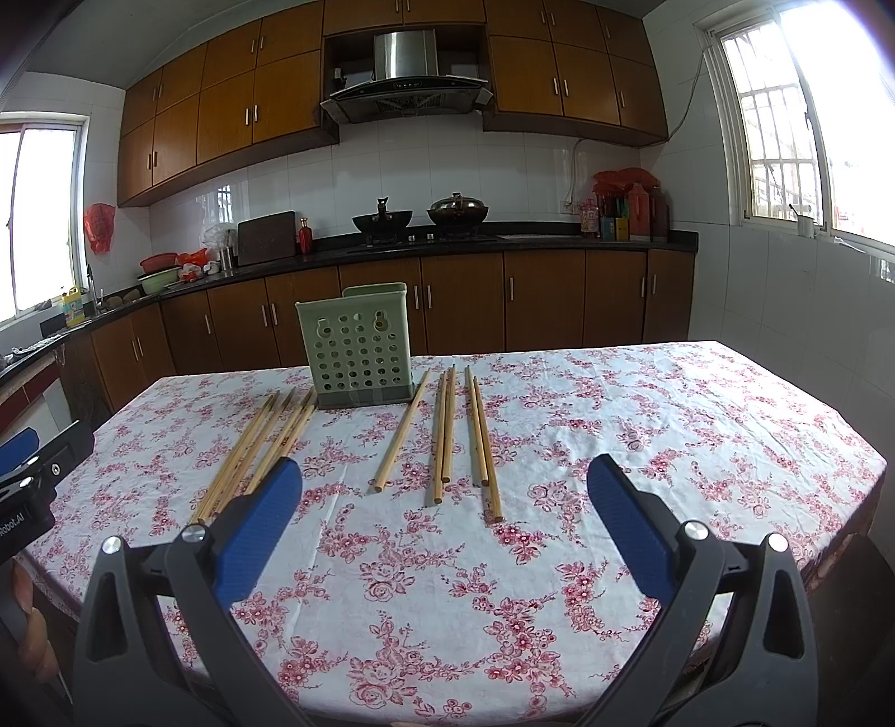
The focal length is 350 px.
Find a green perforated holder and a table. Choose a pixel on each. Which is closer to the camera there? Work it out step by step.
Green perforated holder: at (358, 358), depth ≈ 40.2 cm
Table: at (670, 425), depth ≈ 33.2 cm
Depths: 33.2 < 40.2
Closer to the camera: table
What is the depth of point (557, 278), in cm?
152.7
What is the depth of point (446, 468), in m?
0.296
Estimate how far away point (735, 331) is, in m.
1.270
